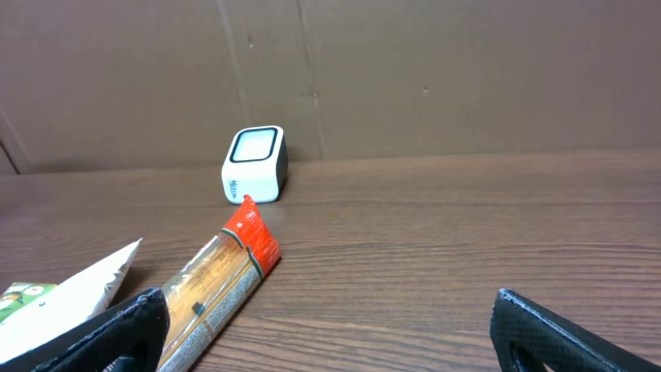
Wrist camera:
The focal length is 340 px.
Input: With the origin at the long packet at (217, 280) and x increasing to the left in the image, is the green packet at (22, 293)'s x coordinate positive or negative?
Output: positive
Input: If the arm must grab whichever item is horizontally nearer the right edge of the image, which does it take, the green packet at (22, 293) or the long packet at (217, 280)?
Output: the long packet
